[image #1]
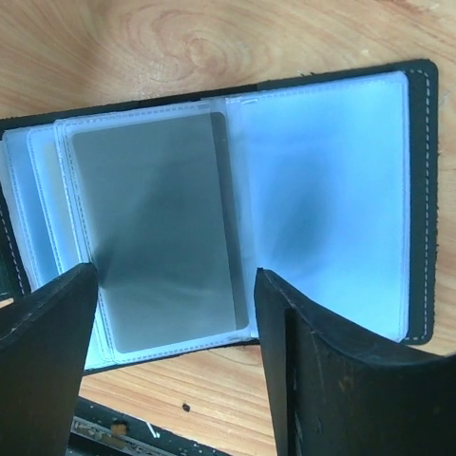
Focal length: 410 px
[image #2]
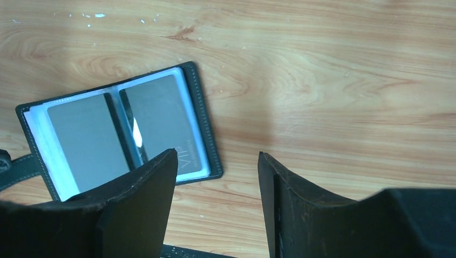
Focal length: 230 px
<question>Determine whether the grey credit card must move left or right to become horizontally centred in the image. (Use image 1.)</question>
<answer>right</answer>
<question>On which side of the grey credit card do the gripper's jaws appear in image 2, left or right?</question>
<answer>right</answer>
